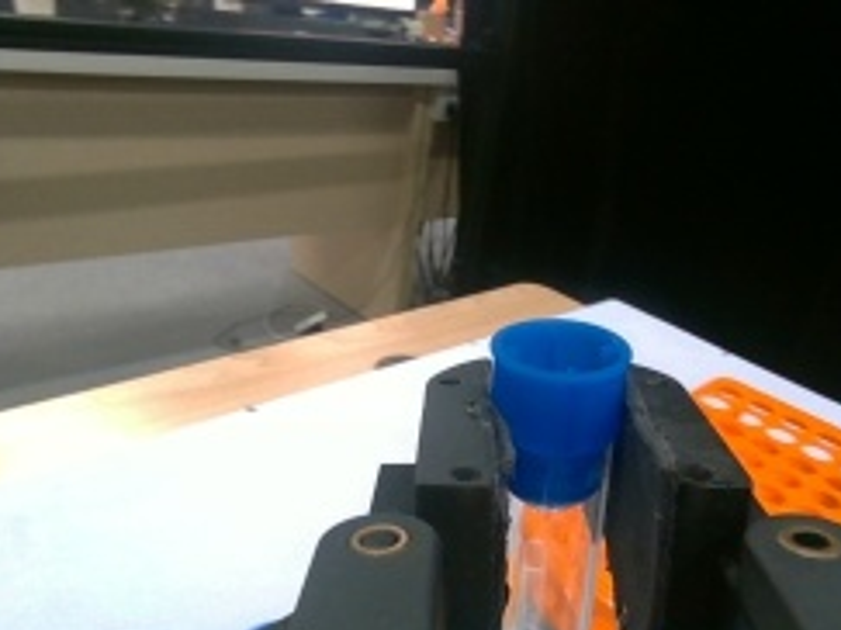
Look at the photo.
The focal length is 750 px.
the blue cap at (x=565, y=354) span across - 1.6 centimetres
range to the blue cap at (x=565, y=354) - 11.0 centimetres
